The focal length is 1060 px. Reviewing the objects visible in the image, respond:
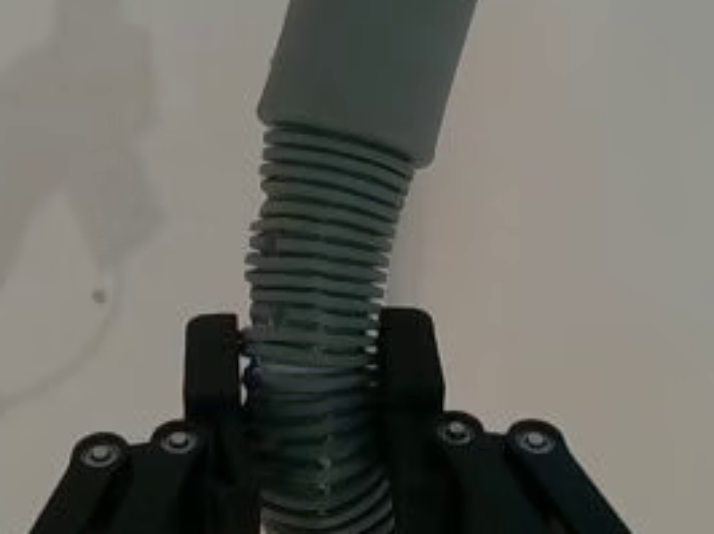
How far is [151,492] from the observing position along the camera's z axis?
0.469 ft

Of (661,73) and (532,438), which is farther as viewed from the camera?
(661,73)

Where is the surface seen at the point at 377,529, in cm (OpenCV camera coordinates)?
(0.3, 4.0, 16.3)

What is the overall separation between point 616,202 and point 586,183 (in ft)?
0.038

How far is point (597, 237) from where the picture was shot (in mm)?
362

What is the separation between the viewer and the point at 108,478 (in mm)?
144

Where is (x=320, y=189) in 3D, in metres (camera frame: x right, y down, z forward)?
(-0.006, -0.012, 0.160)

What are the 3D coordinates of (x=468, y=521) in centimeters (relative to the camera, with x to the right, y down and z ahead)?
(1.5, 3.4, 14.4)

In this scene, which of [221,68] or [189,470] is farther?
[221,68]

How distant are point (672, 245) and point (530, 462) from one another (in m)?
0.229

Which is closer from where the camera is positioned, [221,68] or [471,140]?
[221,68]

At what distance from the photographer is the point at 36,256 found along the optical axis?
26.3 cm

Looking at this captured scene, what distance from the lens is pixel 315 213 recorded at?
0.524 ft

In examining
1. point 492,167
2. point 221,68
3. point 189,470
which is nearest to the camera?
point 189,470

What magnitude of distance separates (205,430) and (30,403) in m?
0.130

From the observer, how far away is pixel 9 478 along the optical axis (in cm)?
26.5

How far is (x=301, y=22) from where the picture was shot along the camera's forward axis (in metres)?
0.160

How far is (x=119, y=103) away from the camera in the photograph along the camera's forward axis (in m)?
0.275

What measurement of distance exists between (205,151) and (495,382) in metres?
0.136

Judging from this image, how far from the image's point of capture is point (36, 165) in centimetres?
26.0

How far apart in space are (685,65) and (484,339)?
0.112 meters

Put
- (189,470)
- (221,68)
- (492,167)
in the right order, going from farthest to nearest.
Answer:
1. (492,167)
2. (221,68)
3. (189,470)
